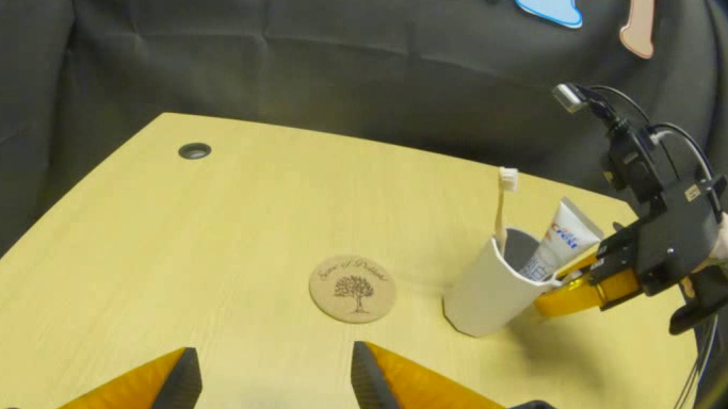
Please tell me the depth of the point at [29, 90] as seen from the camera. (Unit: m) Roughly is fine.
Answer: 0.51 m
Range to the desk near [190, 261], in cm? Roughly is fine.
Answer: 36 cm
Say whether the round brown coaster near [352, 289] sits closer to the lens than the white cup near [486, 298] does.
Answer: nope
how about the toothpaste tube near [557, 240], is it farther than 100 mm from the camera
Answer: yep
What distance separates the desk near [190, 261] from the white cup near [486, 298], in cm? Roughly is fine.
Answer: 33 cm
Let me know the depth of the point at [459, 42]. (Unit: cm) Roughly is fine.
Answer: 61 cm
